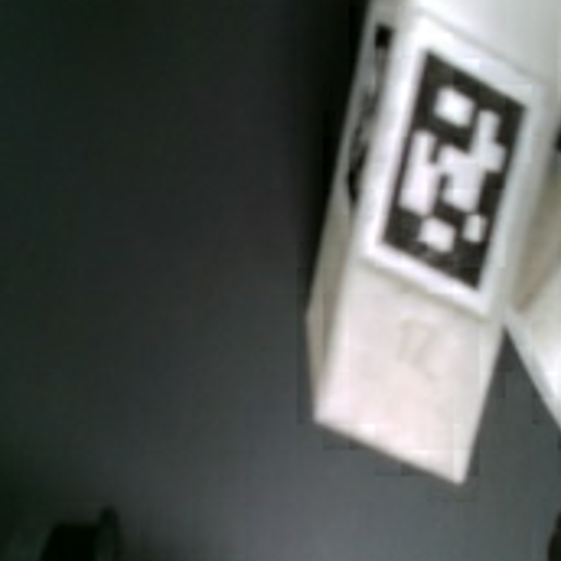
Query: whether the spot at (376, 89) is farther from the viewer than the spot at (298, 487)
Result: Nope.
Query: Where along the depth axis is the spot at (8, 216), counting from the camera? Roughly is fine.
Result: The spot at (8, 216) is at a depth of 5 in.
Query: how about the spot at (106, 438), is it farther than 3.1 in from the camera
Result: Yep.
